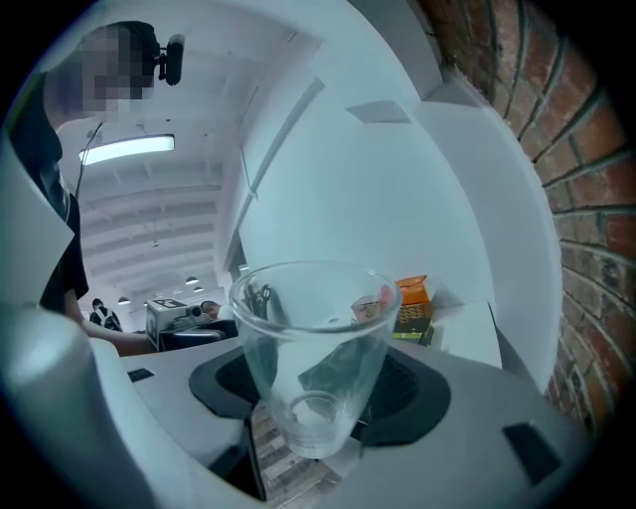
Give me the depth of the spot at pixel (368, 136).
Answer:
55 cm
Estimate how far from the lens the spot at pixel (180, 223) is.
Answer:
283 cm
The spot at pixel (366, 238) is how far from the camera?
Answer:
68 cm
